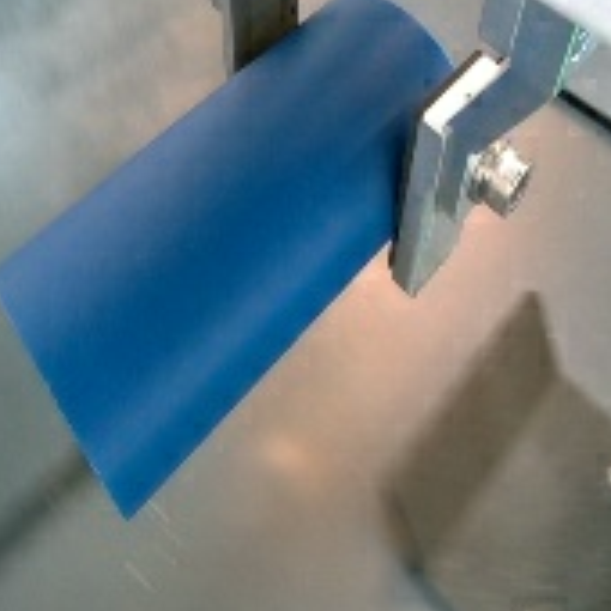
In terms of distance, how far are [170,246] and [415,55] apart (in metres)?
0.070

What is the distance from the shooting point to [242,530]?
272 millimetres

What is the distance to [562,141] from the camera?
407 mm

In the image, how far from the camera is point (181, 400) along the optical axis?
111 mm

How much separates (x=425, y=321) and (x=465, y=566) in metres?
0.109

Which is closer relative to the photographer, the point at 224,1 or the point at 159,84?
the point at 224,1

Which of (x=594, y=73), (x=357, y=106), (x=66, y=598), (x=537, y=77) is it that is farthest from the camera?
(x=594, y=73)

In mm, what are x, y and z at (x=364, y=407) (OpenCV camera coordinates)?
(32, 41, 304)

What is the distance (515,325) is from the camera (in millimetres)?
305

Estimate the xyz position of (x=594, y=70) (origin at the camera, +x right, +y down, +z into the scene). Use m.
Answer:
(0.215, -0.131, 0.414)

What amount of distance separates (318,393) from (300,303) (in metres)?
0.187

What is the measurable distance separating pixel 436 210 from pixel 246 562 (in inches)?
7.29

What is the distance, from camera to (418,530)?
0.853 ft

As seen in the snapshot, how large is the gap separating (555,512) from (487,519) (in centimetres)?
3.4

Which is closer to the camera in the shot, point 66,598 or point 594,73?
point 66,598

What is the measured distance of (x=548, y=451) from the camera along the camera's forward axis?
11.24 inches

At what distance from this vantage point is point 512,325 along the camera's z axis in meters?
0.307

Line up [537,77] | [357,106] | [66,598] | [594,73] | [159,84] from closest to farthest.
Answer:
[537,77] → [357,106] → [66,598] → [159,84] → [594,73]

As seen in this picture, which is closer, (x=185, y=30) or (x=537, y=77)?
(x=537, y=77)

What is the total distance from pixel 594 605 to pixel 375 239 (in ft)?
0.646

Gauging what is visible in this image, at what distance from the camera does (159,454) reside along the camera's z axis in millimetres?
111

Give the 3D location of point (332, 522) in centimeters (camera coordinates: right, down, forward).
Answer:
(1.3, 7.9, 27.4)

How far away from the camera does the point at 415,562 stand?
264mm
